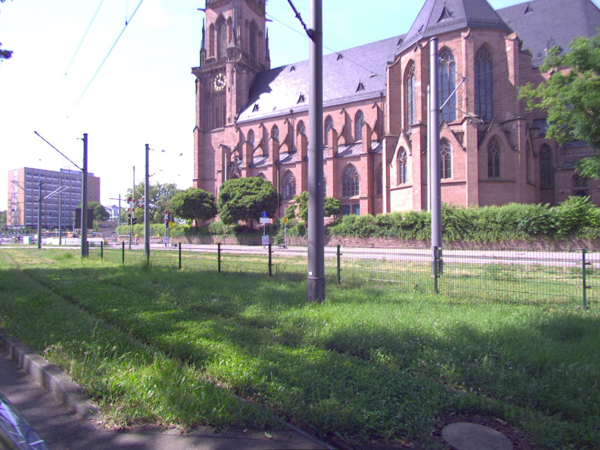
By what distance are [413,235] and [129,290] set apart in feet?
83.0

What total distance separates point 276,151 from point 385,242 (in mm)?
30375

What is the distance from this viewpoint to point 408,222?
3121cm

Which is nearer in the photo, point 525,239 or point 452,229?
point 525,239

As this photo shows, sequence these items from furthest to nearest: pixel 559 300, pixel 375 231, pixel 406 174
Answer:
pixel 406 174 > pixel 375 231 > pixel 559 300

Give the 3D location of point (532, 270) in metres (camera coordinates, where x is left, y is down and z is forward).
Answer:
(-8.59, 1.65, 13.74)

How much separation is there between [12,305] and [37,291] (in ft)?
6.81

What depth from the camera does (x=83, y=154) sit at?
22.2 metres

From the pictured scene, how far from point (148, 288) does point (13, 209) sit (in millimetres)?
65540

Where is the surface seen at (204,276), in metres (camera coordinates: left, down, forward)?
(3.26, 1.72, 12.83)

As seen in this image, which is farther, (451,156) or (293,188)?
(293,188)

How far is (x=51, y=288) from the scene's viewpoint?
10.3 m

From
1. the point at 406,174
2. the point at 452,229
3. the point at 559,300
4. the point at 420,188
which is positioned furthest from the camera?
the point at 406,174

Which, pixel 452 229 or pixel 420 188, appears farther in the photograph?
pixel 420 188

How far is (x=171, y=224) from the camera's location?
155ft

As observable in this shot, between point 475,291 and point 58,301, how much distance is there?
9.16 metres

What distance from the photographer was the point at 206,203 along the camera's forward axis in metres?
52.1

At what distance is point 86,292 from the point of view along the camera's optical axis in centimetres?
906

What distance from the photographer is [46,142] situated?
21.0m

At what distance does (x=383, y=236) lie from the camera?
32.9 metres

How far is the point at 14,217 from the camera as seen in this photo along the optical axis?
198 ft

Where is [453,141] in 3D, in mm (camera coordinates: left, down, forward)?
(-14506, -7693, 35127)

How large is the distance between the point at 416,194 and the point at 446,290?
2950 centimetres
